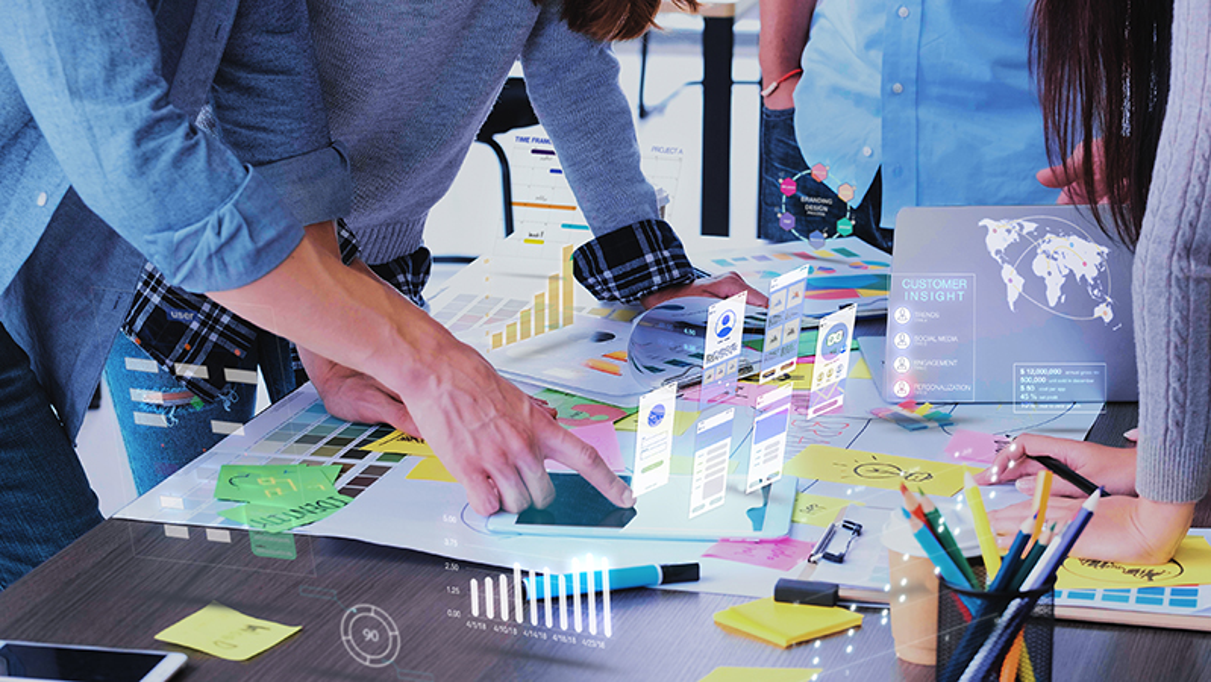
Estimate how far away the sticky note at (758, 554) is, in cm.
200.5
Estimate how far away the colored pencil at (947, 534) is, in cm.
181.0
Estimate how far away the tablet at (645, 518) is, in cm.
205.8
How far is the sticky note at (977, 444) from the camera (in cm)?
216.8
